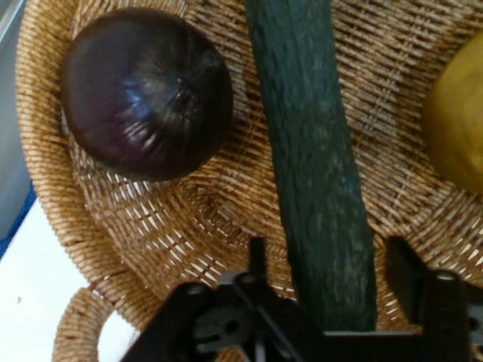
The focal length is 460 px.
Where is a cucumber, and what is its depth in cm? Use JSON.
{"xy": [322, 210], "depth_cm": 18.1}
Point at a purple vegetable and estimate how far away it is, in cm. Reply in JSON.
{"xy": [146, 93], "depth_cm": 19.1}
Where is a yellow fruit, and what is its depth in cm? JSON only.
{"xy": [453, 103], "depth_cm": 19.6}
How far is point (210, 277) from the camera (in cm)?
24.8
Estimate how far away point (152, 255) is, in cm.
23.6
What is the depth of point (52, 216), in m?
0.202
